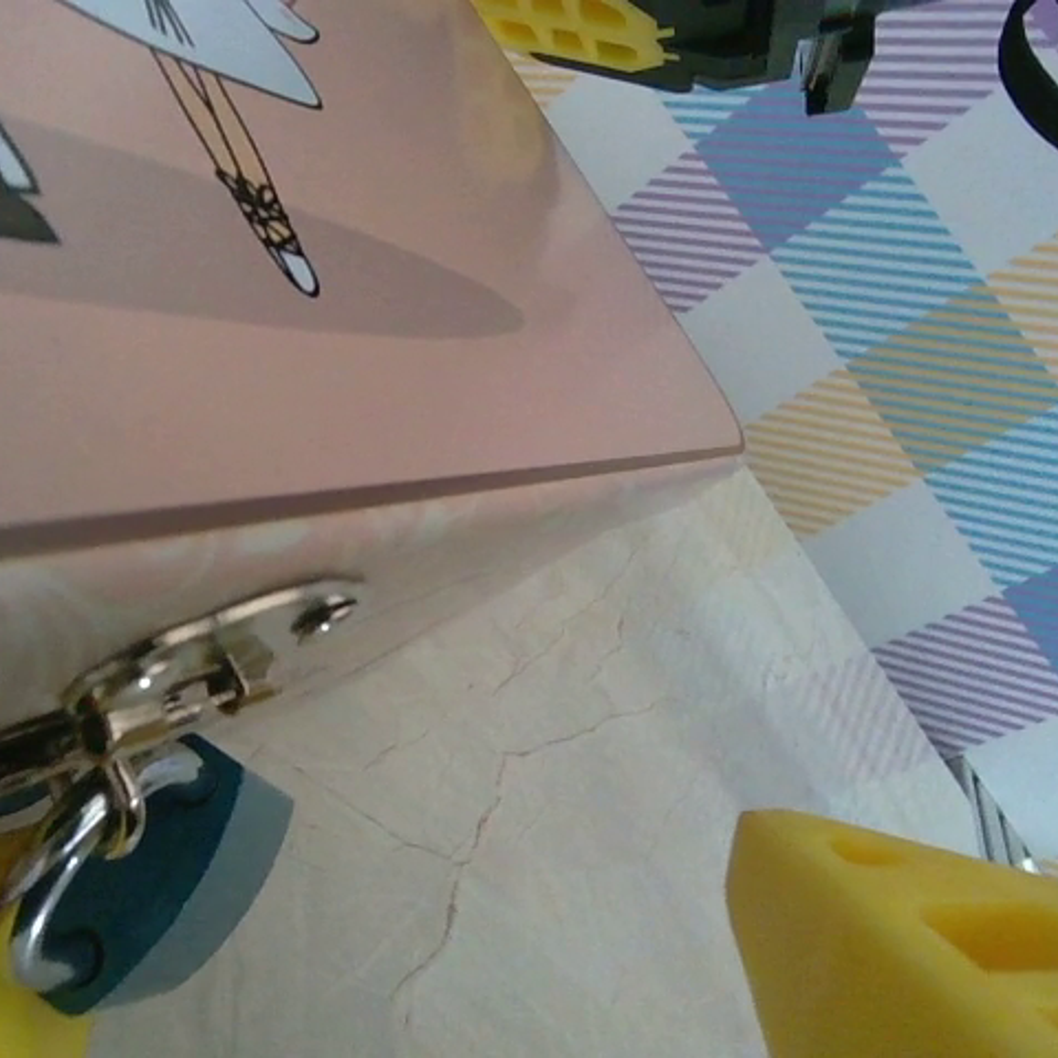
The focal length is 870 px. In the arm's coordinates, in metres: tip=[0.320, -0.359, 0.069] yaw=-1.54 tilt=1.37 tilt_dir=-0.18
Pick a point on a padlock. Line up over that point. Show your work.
Padlock: pixel (142, 895)
Where the gripper would land: (162, 981)
Offset right in the image: about -0.024 m
Offset up in the image: about -0.007 m (as if seen from straight overhead; perspective puts the point's pixel above the landing spot)
Image right, in the arm's axes = (cos(yaw), sin(yaw)) = (cos(-1.54), sin(-1.54)) = (0.031, -1.000)
Image up, in the arm's axes = (-sin(yaw), cos(yaw)) = (1.000, 0.031)
Move = offset right * image right + offset up * image up = -0.024 * (0.031, -1.000) + (-0.007) * (1.000, 0.031) = (-0.008, 0.024) m
New position = tip + move = (0.320, -0.359) + (-0.008, 0.024) = (0.312, -0.335) m
Distance to move = sqrt((-0.008)^2 + 0.024^2) = 0.025 m
Lined up before the move (within 0.02 m)? 0.025 >= 0.02, so no
